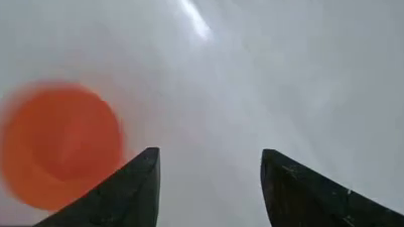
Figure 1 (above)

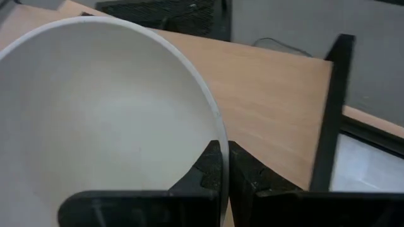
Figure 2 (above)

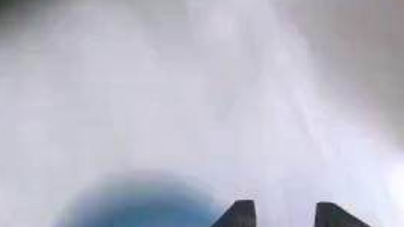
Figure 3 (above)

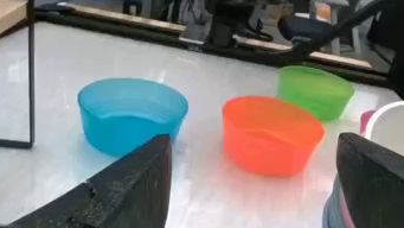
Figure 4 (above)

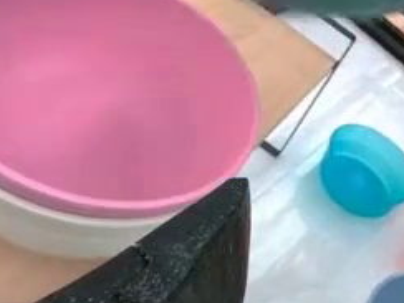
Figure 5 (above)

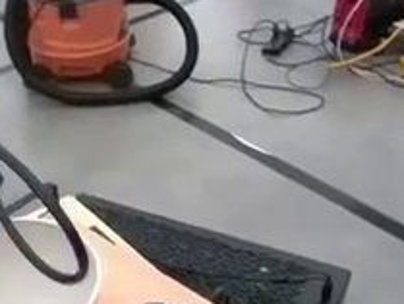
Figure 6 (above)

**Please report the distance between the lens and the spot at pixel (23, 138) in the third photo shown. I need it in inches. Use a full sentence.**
The scene depth at the spot at pixel (23, 138) in the third photo shown is 18.8 inches.

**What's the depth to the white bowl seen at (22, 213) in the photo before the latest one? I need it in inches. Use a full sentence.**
The scene depth at the white bowl seen at (22, 213) in the photo before the latest one is 8.8 inches.

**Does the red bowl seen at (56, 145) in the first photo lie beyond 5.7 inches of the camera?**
yes

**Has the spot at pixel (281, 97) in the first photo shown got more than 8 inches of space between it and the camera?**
yes

